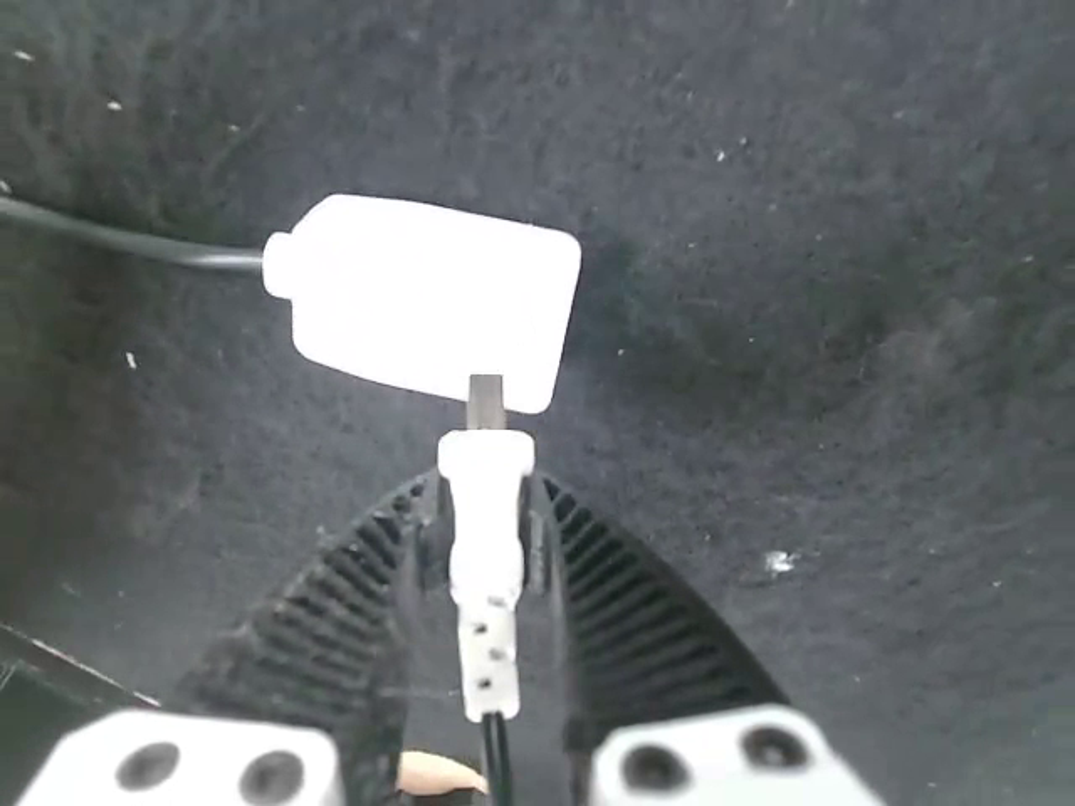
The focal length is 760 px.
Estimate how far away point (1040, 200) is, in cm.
12.8
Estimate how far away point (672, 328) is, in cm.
14.9
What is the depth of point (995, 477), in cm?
16.5
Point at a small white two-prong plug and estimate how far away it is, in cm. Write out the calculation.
Pixel: (482, 563)
Edges: (449, 575), (524, 575)
Size in pixels = 524 − 449 = 75 px
Actual size ≈ 1.2 cm
Depth = focal length × actual size ÷ size in pixels = 760 × 1.2 ÷ 75 = 12.2 cm
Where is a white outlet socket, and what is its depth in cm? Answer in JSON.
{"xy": [427, 319], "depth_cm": 13.2}
